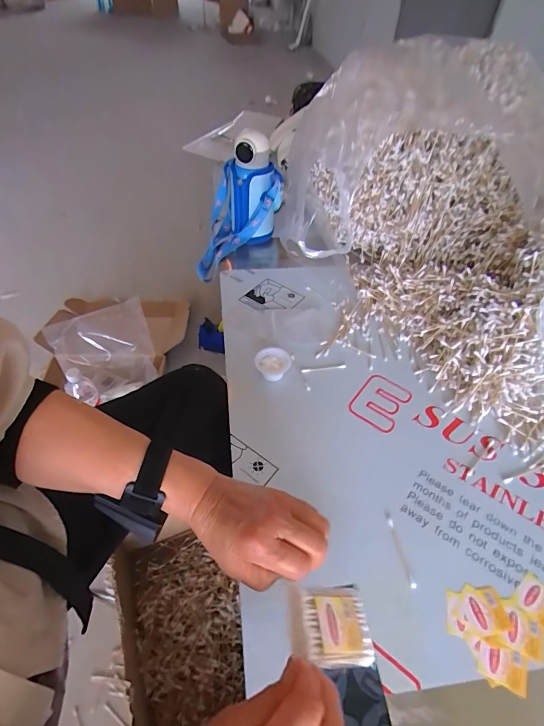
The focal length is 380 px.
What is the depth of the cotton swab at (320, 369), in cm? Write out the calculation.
Opposite edges: (300, 371), (346, 366)
Actual size ≈ 7.3 cm
Size in the image = √((346 − 300)² + (371 − 366)²) = 46 px
Depth = focal length × actual size / size in the image = 380 × 7.3 / 46 = 60.3 cm
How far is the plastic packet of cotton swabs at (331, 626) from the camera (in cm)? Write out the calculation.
Opposite edges: (290, 627), (368, 627)
Actual size ≈ 6.7 cm
Size in the image = 368 − 290 = 78 px
Depth = focal length × actual size / size in the image = 380 × 6.7 / 78 = 32.6 cm
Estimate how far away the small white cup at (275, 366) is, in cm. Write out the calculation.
Opposite edges: (254, 362), (291, 362)
Actual size ≈ 5.8 cm
Size in the image = 291 − 254 = 37 px
Depth = focal length × actual size / size in the image = 380 × 5.8 / 37 = 59.6 cm
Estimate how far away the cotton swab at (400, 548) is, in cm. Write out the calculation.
Opposite edges: (386, 513), (414, 589)
Actual size ≈ 9.1 cm
Size in the image = √((414 − 386)² + (589 − 513)²) = 81 px
Depth = focal length × actual size / size in the image = 380 × 9.1 / 81 = 42.7 cm
